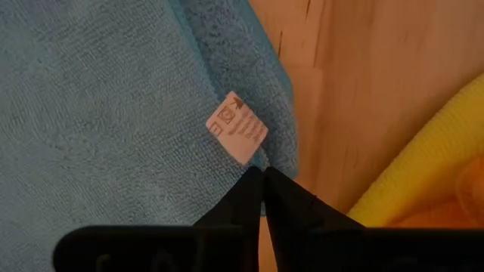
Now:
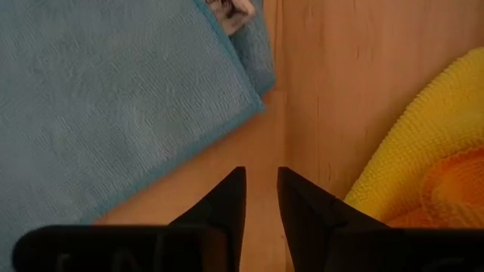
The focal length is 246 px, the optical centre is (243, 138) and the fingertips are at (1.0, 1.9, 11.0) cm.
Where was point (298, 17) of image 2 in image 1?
out of view
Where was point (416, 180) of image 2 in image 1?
[452, 174]
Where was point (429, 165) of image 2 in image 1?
[470, 158]
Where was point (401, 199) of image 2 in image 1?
[431, 194]
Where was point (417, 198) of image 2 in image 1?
[452, 192]
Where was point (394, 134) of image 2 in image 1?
[431, 127]
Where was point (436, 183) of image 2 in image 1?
[479, 177]
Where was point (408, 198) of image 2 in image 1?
[441, 193]
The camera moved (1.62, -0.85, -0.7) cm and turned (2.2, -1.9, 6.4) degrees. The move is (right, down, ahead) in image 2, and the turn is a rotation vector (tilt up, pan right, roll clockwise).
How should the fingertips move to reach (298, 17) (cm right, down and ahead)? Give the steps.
Same point in image 1: out of view, so can't triangulate
Estimated depth ≈ 11.2 cm
Right of the camera = (x - centre x) · depth / focal length = (298 - 243) · 11.2 / 246 = 2.5 cm
Down from the camera = (y - centre y) · depth / focal length = (17 - 138) · 11.2 / 246 = -5.5 cm
Offset = (right, down, depth) - fingertips = (2.5, -5.5, 11.2) - (1.0, 1.9, 11.0) = (1.5, -7.4, 0.2) cm
Would the fingertips close on that exact spot? no
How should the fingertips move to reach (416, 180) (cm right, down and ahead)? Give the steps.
Same point in image 1: (452, 174)
Lens distortion: small
Without the rotation = (452, 174) rotated by (-2.2, 1.9, -6.4) degrees = (471, 160)
Shift in x = 471 - 416 = 55 px
Pixels from centre = 471 - 243 = 228 px
Depth = (focal length · move right - pixels from centre · move ahead) / shift = (246 · 1.62 - 228 · (-0.7)) / 55 = (398.52 - (-159.6)) / 55 = 558.12 / 55 = 10.1 cm
Right of the camera = (x - centre x) · depth / focal length = (416 - 243) · 10.1 / 246 = 7.1 cm
Down from the camera = (y - centre y) · depth / focal length = (180 - 138) · 10.1 / 246 = 1.7 cm
Offset = (right, down, depth) - fingertips = (7.1, 1.7, 10.1) - (1.0, 1.9, 11.0) = (6.1, -0.2, -0.9) cm
Would the fingertips close on that exact spot? no
